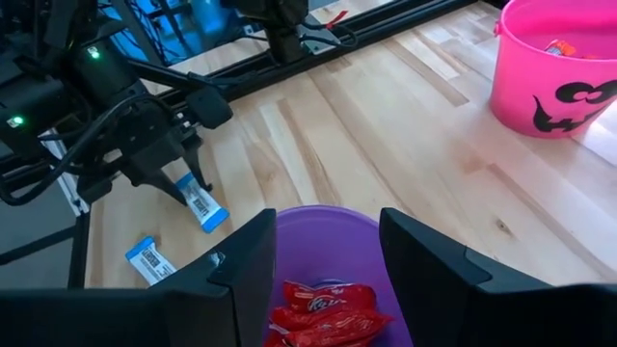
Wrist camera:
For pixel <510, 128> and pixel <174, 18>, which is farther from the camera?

It would be pixel <174, 18>.

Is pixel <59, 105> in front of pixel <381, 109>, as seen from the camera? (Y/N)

Y.

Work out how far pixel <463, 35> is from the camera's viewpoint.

Looks like 51.0 cm.

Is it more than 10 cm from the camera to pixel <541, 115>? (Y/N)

Y.

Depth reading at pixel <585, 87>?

I'd say 29.1 cm.

